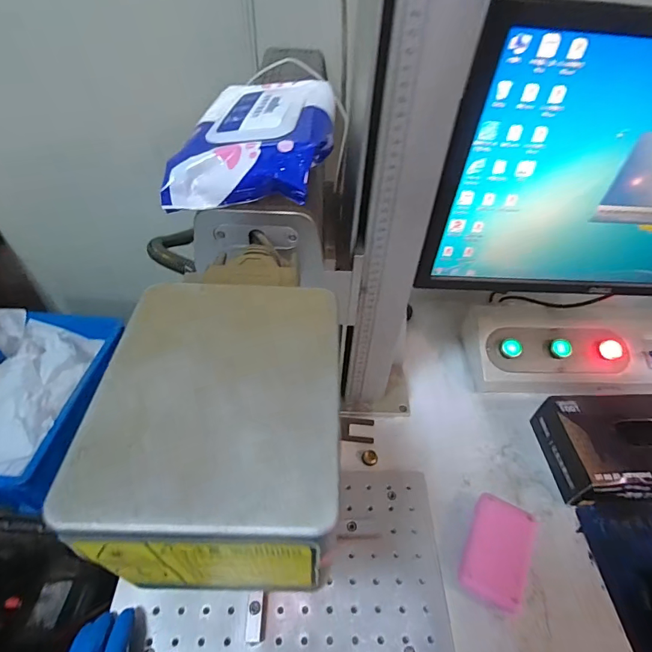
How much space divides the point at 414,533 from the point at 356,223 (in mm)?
358

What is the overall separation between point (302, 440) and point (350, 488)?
15.09 inches

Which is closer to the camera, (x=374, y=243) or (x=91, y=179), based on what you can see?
(x=374, y=243)

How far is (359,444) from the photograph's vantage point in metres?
0.546

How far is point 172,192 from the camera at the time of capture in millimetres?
255

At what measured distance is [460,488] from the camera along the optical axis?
0.516m

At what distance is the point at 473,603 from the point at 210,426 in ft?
1.380

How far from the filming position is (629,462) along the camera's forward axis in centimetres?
46.5

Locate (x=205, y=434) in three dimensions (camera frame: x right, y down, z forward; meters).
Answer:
(-0.046, 0.041, 0.156)

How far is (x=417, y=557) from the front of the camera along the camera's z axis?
17.96 inches

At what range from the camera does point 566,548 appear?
18.48 inches

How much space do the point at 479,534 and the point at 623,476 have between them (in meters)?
0.186

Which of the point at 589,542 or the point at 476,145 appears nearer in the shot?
the point at 476,145

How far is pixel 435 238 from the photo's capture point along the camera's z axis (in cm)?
41.6

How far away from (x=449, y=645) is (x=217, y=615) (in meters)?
0.233

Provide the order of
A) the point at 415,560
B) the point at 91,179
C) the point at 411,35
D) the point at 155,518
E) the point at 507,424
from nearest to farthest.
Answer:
the point at 155,518, the point at 411,35, the point at 415,560, the point at 507,424, the point at 91,179

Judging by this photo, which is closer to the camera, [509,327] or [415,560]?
[415,560]

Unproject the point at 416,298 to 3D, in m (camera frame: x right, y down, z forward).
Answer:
(0.165, -0.049, 0.737)

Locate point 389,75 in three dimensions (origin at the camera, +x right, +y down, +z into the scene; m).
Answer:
(0.044, -0.175, 0.281)

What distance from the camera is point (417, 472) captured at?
52.4 centimetres

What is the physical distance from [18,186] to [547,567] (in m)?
1.169

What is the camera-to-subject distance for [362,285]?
1.390 feet

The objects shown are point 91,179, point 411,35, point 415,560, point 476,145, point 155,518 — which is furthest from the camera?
point 91,179
